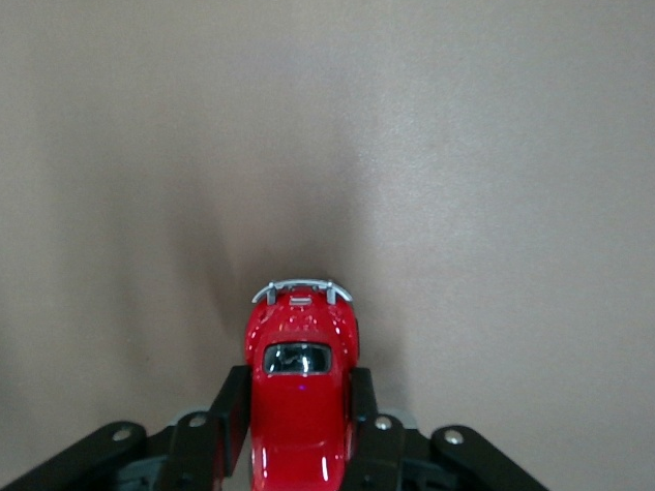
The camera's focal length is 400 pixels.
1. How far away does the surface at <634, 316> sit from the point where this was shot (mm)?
176 mm.
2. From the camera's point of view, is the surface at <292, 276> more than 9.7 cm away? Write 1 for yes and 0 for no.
1
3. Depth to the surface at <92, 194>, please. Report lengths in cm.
16.9 cm.
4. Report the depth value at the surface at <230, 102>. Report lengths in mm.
165 mm.
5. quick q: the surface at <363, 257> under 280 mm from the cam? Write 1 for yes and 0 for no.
1
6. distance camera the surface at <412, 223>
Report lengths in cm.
17.1 cm.
